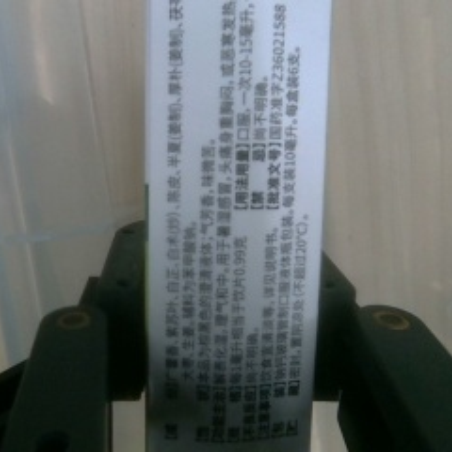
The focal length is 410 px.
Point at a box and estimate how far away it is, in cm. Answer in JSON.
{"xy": [232, 170], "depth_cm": 6.9}
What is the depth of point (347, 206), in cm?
18.3
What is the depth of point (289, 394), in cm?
7.5
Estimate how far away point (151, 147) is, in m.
0.068
